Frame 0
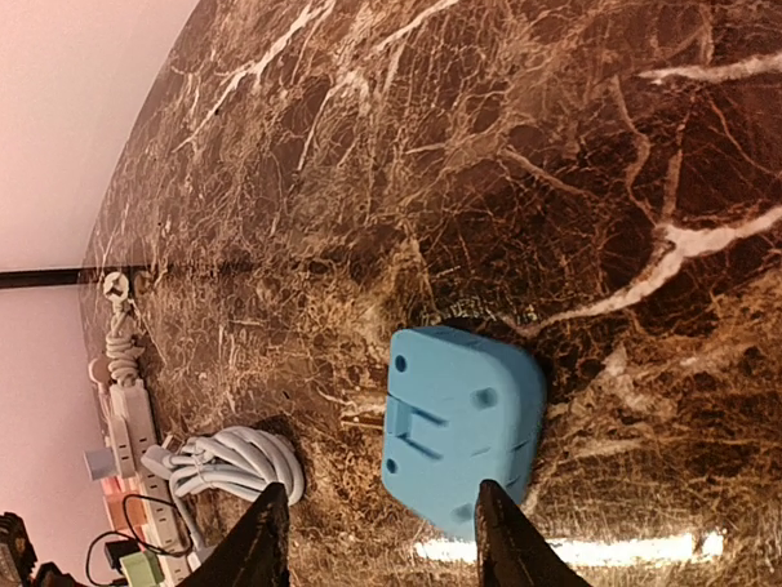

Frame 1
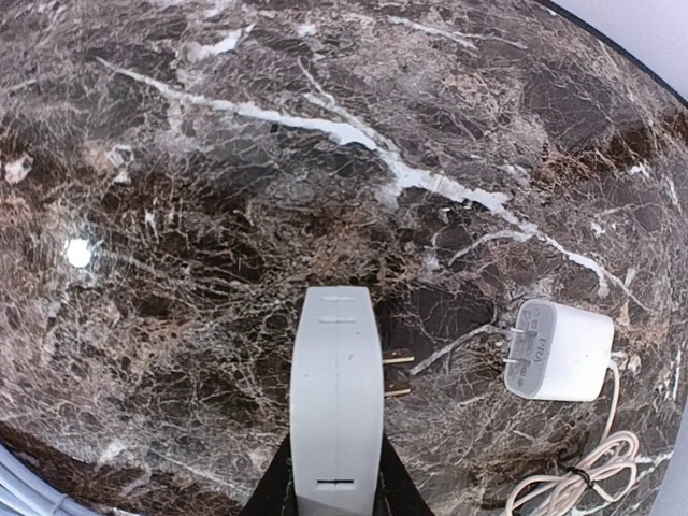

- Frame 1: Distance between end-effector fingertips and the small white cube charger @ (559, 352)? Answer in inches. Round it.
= 4
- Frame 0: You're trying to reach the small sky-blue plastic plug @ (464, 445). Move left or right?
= right
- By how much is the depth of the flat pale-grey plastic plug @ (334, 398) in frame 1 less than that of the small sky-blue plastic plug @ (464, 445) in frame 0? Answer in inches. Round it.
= 2
